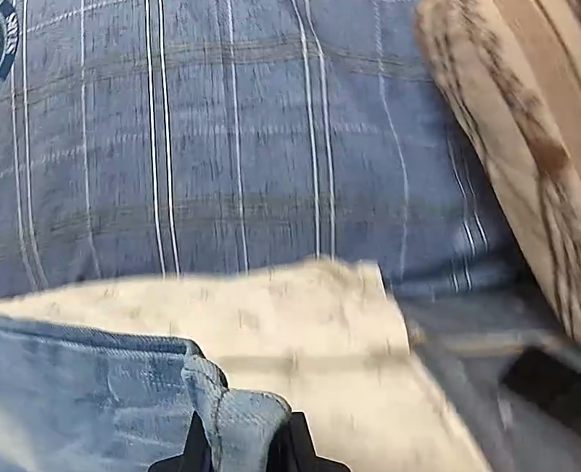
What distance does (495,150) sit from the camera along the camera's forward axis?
0.996 ft

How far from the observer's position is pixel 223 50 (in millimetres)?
408

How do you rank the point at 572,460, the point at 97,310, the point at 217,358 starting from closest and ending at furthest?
1. the point at 572,460
2. the point at 217,358
3. the point at 97,310

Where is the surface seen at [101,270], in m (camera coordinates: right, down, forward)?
(-0.193, 0.032, 0.430)

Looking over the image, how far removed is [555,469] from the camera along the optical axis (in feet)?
0.737

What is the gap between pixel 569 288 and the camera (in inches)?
11.70

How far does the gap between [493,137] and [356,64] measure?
173 millimetres

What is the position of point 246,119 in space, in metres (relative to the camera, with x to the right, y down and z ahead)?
(-0.040, -0.112, 0.417)

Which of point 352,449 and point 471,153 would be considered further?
point 471,153

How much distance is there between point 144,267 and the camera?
43.2cm

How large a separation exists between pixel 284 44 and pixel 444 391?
1.112ft

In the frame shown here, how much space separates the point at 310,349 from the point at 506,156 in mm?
204

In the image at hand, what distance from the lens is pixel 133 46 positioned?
404 millimetres

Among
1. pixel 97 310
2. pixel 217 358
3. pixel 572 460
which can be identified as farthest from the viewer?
pixel 97 310

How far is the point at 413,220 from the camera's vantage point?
0.428 metres

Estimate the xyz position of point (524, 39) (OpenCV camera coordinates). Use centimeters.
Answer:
(15.7, -13.6, 24.9)

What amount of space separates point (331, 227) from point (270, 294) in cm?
10.5

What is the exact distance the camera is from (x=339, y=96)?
0.417 meters

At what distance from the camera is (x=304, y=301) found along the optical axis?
35.3cm

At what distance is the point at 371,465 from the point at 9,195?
0.433 metres

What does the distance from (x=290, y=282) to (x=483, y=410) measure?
0.189m

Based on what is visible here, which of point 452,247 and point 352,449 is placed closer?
point 352,449
